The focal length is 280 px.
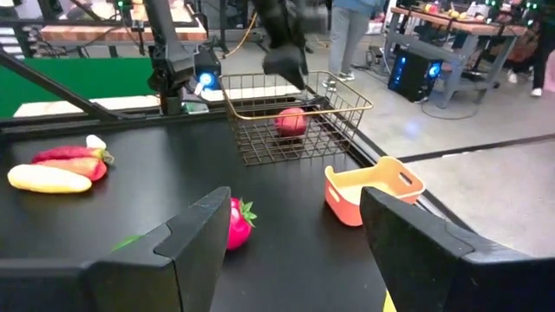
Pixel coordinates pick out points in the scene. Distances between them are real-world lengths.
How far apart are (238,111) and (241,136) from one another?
0.11 meters

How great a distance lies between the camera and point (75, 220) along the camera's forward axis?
1.379ft

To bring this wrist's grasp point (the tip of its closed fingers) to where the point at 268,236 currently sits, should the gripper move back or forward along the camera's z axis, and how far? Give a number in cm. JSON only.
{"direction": "forward", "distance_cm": 31.6}

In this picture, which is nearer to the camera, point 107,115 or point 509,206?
point 107,115

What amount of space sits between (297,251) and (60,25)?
1505 mm

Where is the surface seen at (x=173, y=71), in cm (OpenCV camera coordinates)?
(-22.2, -17.8, 60.3)

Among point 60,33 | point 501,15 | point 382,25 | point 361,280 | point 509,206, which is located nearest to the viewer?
point 361,280

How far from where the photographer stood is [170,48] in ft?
1.96

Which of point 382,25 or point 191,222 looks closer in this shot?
point 191,222

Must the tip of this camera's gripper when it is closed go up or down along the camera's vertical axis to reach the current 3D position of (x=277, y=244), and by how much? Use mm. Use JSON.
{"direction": "down", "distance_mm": 114}

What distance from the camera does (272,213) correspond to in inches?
18.27

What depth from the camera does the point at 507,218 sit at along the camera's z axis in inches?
66.62

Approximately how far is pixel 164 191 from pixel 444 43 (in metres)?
3.70

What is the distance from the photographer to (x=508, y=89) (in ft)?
12.08

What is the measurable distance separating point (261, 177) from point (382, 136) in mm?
2081

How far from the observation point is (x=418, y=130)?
2.53m

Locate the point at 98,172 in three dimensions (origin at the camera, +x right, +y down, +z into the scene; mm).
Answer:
(-312, 33, 491)

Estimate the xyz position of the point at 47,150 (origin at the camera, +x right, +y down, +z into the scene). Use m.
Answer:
(-0.422, -0.007, 0.514)

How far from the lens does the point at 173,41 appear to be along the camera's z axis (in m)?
0.60

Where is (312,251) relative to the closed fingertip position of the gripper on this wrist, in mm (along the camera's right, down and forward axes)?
(42, 123, 299)

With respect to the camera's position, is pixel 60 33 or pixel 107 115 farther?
pixel 60 33

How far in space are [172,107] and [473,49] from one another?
319.9cm

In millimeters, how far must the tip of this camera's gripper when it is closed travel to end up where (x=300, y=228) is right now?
350

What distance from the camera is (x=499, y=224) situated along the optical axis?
165.2 cm

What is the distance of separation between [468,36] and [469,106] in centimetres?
82.2

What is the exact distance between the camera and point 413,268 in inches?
2.90

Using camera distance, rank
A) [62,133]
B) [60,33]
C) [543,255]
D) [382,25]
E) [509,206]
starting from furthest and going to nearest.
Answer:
[382,25] → [509,206] → [543,255] → [60,33] → [62,133]
